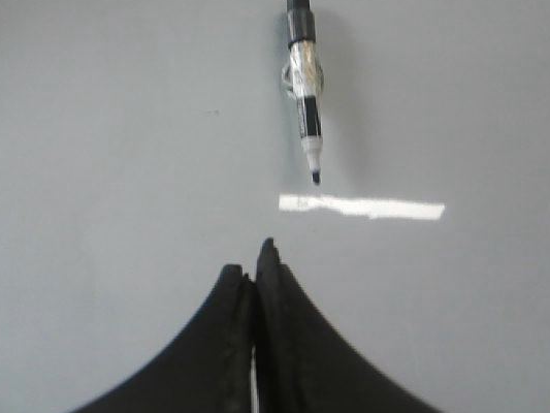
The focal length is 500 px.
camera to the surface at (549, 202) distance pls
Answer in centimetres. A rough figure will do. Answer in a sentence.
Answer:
Looking through the camera, the surface at (549, 202) is about 36 cm away.
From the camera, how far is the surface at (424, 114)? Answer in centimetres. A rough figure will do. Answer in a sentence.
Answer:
In this image, the depth of the surface at (424, 114) is roughly 36 cm.
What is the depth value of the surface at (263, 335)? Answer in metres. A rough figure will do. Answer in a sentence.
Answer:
The camera is separated from the surface at (263, 335) by 0.11 m.
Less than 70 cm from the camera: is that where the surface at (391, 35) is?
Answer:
yes
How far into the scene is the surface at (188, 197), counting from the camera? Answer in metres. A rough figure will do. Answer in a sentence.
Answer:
The camera is separated from the surface at (188, 197) by 0.35 m.
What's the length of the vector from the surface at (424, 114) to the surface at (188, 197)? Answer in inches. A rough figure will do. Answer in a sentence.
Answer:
A straight line from the surface at (424, 114) to the surface at (188, 197) would be 7 in long.
